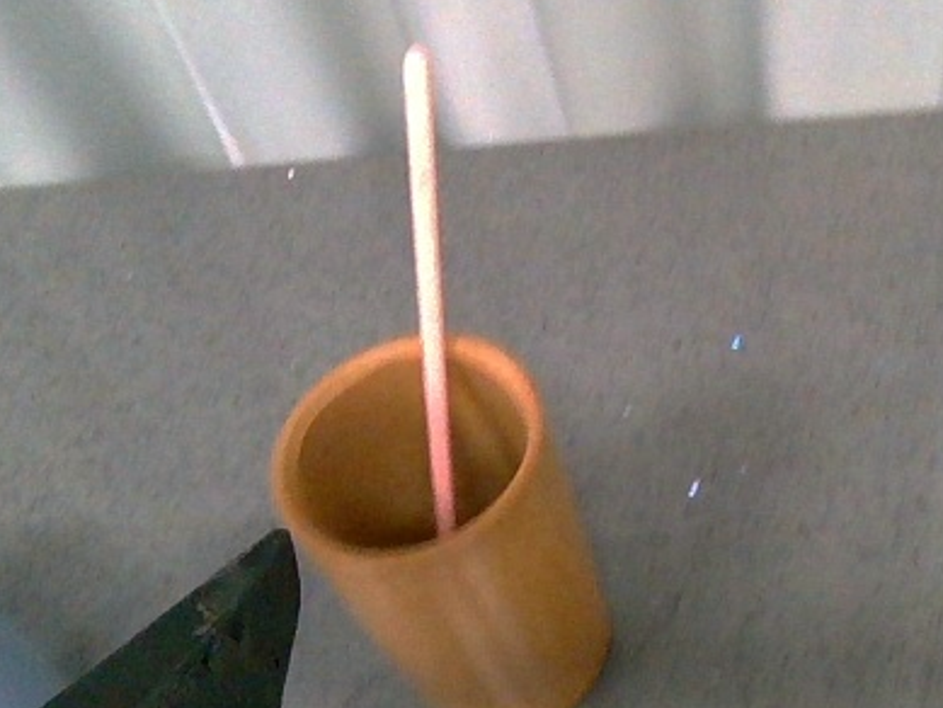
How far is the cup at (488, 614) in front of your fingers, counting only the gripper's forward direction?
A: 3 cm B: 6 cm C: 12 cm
C
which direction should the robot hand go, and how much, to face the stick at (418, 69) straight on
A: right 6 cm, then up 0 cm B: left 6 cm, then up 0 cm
B
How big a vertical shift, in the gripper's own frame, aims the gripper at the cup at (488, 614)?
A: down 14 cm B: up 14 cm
A
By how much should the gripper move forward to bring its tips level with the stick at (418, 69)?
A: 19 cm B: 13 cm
A
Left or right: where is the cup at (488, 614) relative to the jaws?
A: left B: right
A
